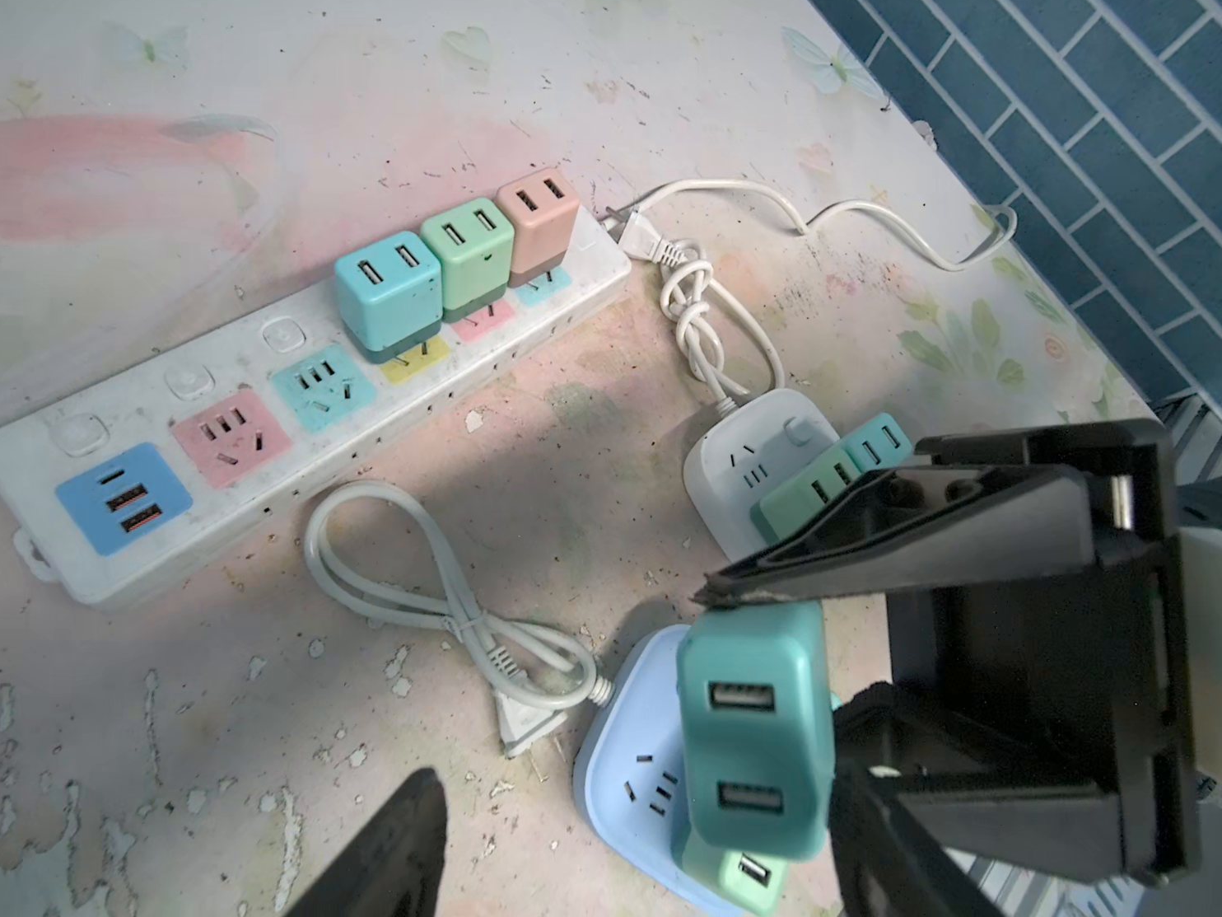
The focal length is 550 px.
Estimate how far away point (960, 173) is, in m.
0.62
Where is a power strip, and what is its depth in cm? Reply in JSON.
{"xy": [20, 475], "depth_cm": 21.4}
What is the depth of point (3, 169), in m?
0.28
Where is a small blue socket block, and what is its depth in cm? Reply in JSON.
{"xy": [617, 749], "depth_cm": 24.6}
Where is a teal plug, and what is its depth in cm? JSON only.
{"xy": [756, 725], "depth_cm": 10.7}
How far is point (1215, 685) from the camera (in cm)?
11.8
